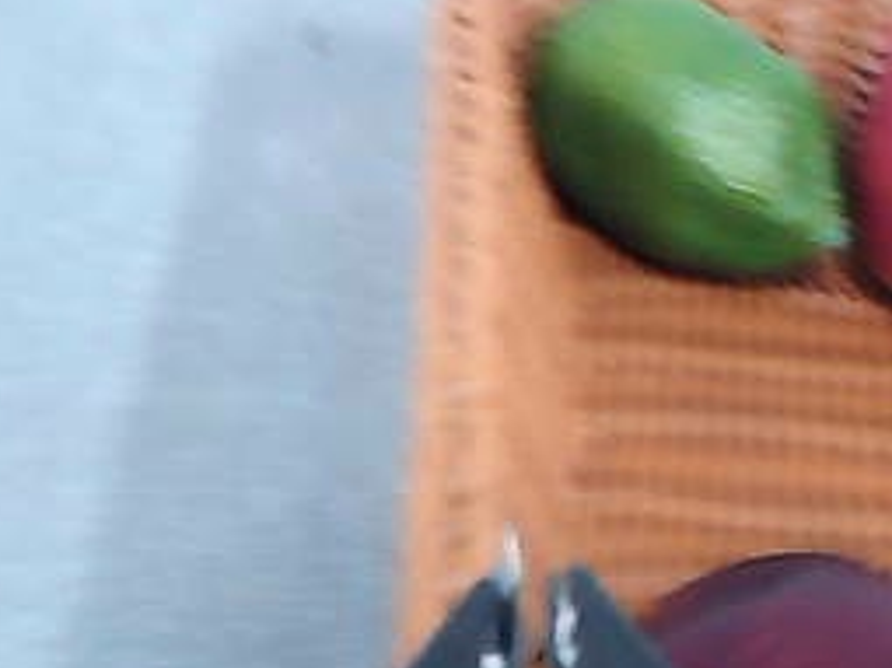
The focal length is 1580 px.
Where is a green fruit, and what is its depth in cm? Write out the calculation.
Pixel: (687, 138)
Edge pixels: (545, 35), (835, 248)
Apparent span = √((835 − 545)² + (248 − 35)²) = 360 px
Physical span ≈ 8.3 cm
Depth = focal length × physical span / apparent span = 1580 × 8.3 / 360 = 36.4 cm
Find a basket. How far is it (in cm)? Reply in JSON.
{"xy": [662, 431], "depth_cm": 33.5}
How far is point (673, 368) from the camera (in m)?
0.351
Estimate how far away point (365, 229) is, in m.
0.396
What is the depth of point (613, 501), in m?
0.316
